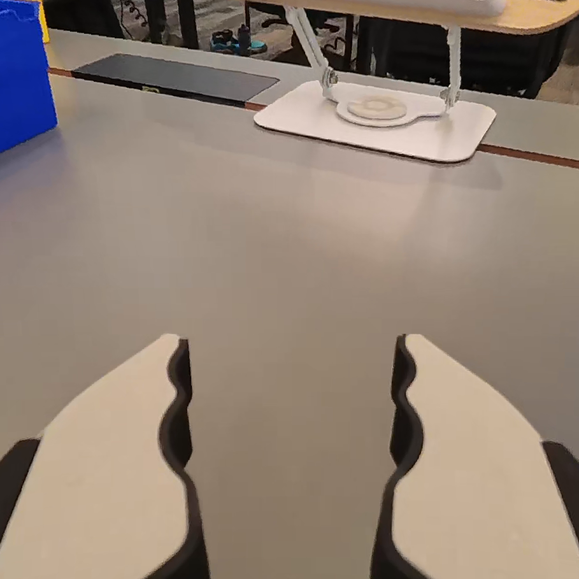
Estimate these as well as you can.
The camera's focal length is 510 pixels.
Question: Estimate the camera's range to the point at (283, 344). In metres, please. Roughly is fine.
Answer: About 0.29 metres.

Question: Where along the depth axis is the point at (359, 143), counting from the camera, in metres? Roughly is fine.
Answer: About 0.52 metres.

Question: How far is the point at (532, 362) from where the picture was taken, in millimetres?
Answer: About 278 millimetres.

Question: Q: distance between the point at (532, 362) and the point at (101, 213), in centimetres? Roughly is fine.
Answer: About 33 centimetres.

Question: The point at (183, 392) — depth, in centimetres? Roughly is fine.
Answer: About 12 centimetres.

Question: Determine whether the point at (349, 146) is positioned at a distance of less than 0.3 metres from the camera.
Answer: No.

